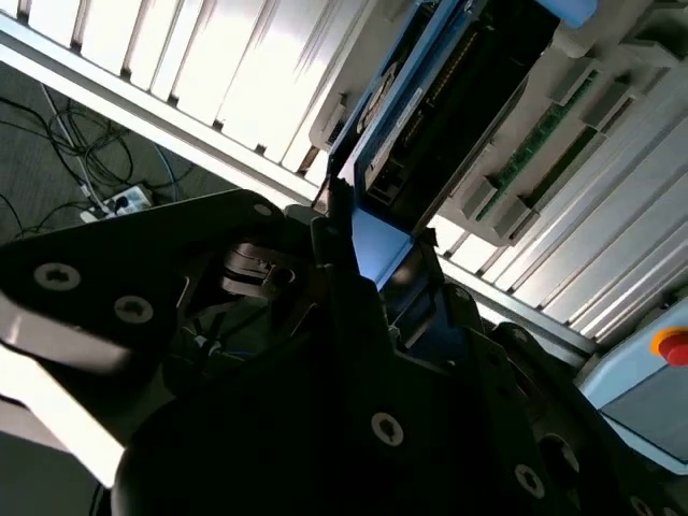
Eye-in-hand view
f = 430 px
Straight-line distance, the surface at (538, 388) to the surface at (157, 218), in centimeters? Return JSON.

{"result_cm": 9.9}

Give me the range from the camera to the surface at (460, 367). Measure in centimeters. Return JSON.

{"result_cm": 9.3}

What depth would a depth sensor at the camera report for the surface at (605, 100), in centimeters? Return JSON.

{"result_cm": 31.9}

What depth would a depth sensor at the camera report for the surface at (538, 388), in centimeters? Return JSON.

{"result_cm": 10.7}

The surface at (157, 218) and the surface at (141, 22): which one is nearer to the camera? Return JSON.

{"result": "surface at (157, 218)"}

